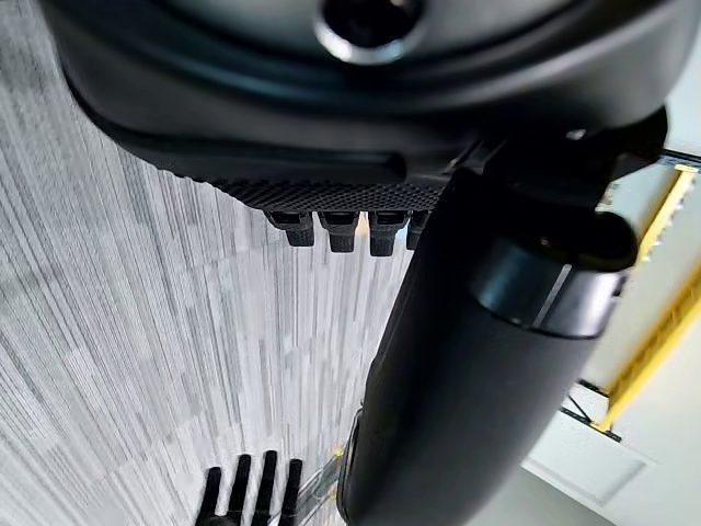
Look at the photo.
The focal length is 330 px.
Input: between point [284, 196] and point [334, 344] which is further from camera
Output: Point [334, 344].
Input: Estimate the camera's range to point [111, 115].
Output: 60 millimetres.
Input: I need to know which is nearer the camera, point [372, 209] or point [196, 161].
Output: Point [196, 161].
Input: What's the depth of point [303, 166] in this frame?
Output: 70 millimetres.
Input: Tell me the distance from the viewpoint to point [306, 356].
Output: 1369 millimetres.
